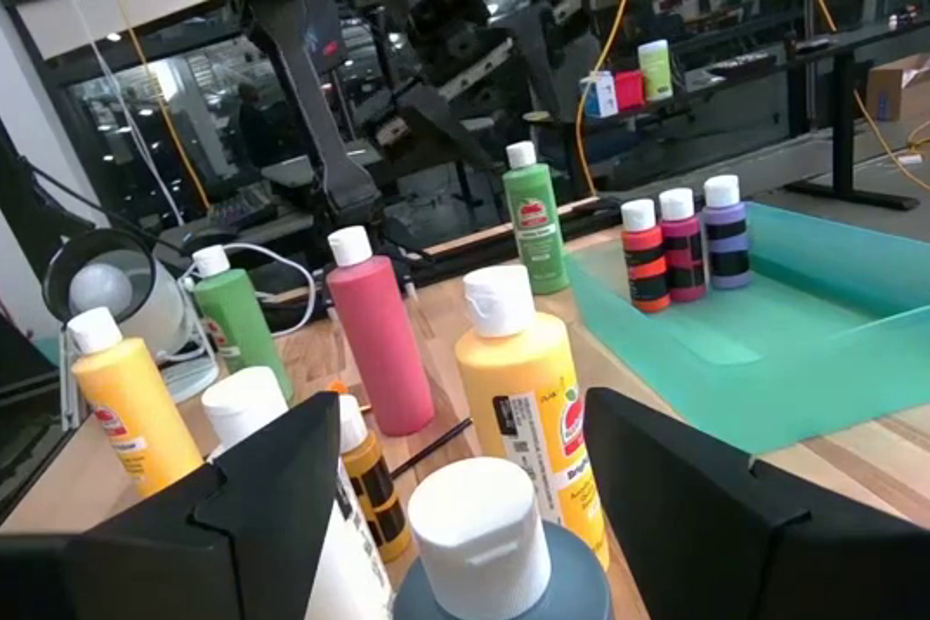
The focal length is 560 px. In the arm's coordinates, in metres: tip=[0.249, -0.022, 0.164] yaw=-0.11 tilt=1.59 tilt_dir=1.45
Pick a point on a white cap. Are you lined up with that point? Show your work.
White cap: pixel (474, 521)
Going straight down, the gripper lands at: (514, 544)
Gap right in the image ~ -0.007 m
Gap up in the image ~ 0.005 m
Image right, in the arm's axes = (cos(yaw), sin(yaw)) = (cos(-0.11), sin(-0.11)) = (0.994, -0.110)
Image up, in the arm's axes = (-sin(yaw), cos(yaw)) = (0.110, 0.994)
Move = gap right * image right + gap up * image up = -0.007 * (0.994, -0.110) + 0.005 * (0.110, 0.994) = (-0.006, 0.006) m
New position = tip + move = (0.249, -0.022) + (-0.006, 0.006) = (0.243, -0.016) m
Distance to move = sqrt((-0.006)**2 + 0.006**2) = 0.008 m
Lined up (within 0.02 m)? 0.008 < 0.02, so yes
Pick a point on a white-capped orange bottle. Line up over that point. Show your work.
White-capped orange bottle: pixel (136, 414)
Going straight down, the gripper lands at: (514, 544)
Gap right in the image ~ -0.237 m
Gap up in the image ~ 0.243 m
Image right, in the arm's axes = (cos(yaw), sin(yaw)) = (cos(-0.11), sin(-0.11)) = (0.994, -0.110)
Image up, in the arm's axes = (-sin(yaw), cos(yaw)) = (0.110, 0.994)
Move = gap right * image right + gap up * image up = -0.237 * (0.994, -0.110) + 0.243 * (0.110, 0.994) = (-0.209, 0.268) m
New position = tip + move = (0.249, -0.022) + (-0.209, 0.268) = (0.040, 0.246) m
Distance to move = sqrt((-0.209)**2 + 0.268**2) = 0.340 m
Already lined up (within 0.02 m)? 0.340 >= 0.02, so no
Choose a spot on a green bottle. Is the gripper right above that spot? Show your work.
Green bottle: pixel (236, 323)
Going straight down, the gripper lands at: (514, 544)
Gap right in the image ~ -0.205 m
Gap up in the image ~ 0.381 m
Image right, in the arm's axes = (cos(yaw), sin(yaw)) = (cos(-0.11), sin(-0.11)) = (0.994, -0.110)
Image up, in the arm's axes = (-sin(yaw), cos(yaw)) = (0.110, 0.994)
Move = gap right * image right + gap up * image up = -0.205 * (0.994, -0.110) + 0.381 * (0.110, 0.994) = (-0.162, 0.401) m
New position = tip + move = (0.249, -0.022) + (-0.162, 0.401) = (0.087, 0.379) m
Distance to move = sqrt((-0.162)**2 + 0.401**2) = 0.432 m
Lined up (within 0.02 m)? 0.432 >= 0.02, so no
